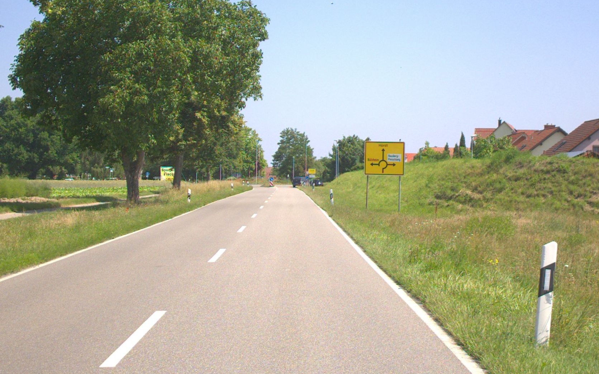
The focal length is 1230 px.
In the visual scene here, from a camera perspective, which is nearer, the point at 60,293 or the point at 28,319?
the point at 28,319

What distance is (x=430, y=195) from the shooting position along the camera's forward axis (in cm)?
6068

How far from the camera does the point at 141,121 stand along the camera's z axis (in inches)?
2178

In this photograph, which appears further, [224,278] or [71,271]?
[71,271]

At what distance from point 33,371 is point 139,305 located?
190 inches

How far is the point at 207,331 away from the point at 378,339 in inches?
65.0

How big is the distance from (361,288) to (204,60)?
3977cm

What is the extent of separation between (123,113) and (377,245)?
3007 centimetres

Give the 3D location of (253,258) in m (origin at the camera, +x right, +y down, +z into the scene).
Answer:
(-0.83, 1.30, 22.41)

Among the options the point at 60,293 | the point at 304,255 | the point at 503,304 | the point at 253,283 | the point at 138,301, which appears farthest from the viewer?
the point at 304,255

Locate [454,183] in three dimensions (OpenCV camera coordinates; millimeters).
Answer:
(7560, -168, 59778)

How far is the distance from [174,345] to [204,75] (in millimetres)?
45757

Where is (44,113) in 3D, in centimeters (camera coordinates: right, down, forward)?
(-1254, -362, 6068)

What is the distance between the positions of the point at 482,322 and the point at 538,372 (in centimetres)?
293

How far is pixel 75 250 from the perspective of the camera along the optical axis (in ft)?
78.9

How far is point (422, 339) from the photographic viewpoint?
38.3 ft

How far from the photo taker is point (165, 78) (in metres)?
53.9

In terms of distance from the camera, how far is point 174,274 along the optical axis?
1866 cm

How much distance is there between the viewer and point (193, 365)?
9812 millimetres

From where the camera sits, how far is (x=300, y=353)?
10518 mm

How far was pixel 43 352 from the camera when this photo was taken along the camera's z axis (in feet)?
34.5

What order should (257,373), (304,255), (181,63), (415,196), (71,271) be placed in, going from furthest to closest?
(415,196) > (181,63) > (304,255) > (71,271) > (257,373)

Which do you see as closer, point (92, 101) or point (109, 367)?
point (109, 367)
